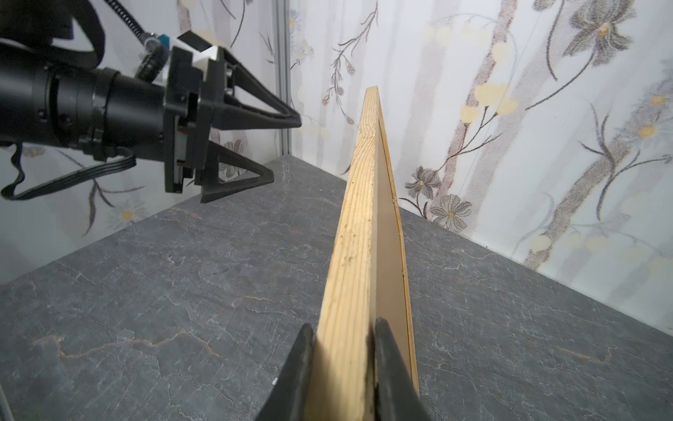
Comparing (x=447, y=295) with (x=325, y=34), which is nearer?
(x=447, y=295)

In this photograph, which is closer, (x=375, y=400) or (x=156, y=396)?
(x=375, y=400)

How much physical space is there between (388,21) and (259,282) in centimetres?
60.9

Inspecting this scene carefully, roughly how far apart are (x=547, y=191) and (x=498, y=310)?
27.1cm

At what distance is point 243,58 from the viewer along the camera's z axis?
64.2cm

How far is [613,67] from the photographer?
1.332 feet

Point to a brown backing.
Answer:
[388,237]

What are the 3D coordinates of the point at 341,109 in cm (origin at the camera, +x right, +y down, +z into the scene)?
(-0.8, -25.9, 71.5)

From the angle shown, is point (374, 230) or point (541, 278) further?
point (541, 278)

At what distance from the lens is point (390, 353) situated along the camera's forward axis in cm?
7.8

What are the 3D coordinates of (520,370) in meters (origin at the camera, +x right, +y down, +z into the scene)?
(0.288, 0.259, 0.390)

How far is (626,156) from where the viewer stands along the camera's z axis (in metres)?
0.441

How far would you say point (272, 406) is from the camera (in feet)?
0.201

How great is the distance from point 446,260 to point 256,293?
0.420 m

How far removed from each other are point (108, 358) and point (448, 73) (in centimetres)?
77.1

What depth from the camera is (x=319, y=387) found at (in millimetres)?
76

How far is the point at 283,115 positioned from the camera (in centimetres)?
21.1

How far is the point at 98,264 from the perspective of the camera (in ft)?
1.465
